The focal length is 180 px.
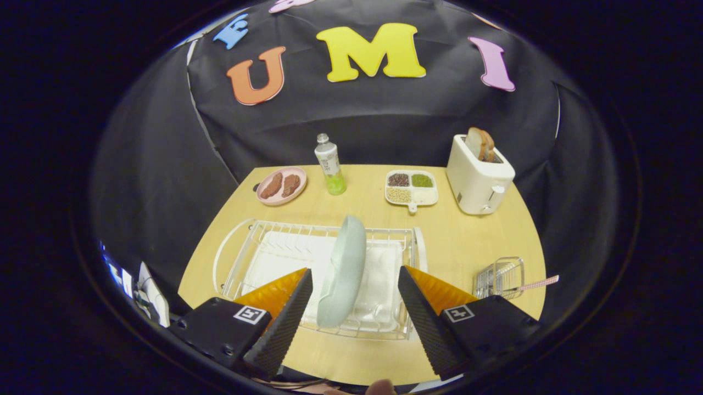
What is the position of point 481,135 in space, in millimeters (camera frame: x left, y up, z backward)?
(-329, 202, -343)

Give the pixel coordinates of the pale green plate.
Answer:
(343, 271)

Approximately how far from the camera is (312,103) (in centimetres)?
54.0

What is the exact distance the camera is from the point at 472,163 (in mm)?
356

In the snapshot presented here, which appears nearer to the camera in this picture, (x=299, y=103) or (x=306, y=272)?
(x=306, y=272)

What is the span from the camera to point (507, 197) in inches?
17.87

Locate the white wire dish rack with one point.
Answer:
(241,257)

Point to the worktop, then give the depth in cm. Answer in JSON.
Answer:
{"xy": [461, 241], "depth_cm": 37.4}

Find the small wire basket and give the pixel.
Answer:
[500, 277]

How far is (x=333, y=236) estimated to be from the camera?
431mm

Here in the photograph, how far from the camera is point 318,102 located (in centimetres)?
53.6

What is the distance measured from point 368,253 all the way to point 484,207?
34.4 cm

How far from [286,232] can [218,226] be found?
33.5 cm

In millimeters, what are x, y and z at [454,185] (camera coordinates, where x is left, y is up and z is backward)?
(-302, 61, -485)

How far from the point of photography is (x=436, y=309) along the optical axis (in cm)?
7.4

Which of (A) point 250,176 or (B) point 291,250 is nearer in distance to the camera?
(B) point 291,250

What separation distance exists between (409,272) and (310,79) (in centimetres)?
68.3

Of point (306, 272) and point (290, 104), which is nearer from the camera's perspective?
point (306, 272)

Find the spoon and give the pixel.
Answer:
(538, 283)

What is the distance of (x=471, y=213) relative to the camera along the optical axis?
16.68 inches

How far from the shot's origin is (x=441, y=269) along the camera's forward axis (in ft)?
1.088

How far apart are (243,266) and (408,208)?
498 millimetres
